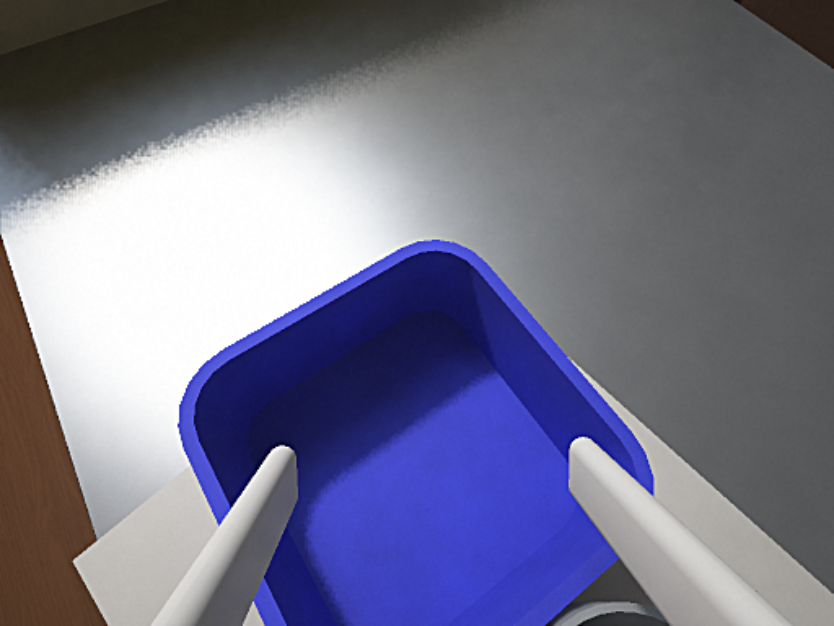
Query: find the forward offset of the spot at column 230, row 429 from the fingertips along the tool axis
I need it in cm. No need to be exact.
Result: Approx. 10 cm
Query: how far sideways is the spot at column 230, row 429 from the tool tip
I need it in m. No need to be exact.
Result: 0.10 m to the left
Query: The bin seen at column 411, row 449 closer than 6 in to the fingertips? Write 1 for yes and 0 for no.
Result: 1
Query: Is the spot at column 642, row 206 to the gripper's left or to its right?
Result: Right
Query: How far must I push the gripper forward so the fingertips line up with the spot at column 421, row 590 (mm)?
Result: Approx. 85 mm
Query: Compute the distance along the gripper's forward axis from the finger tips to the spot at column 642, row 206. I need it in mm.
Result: Approx. 219 mm
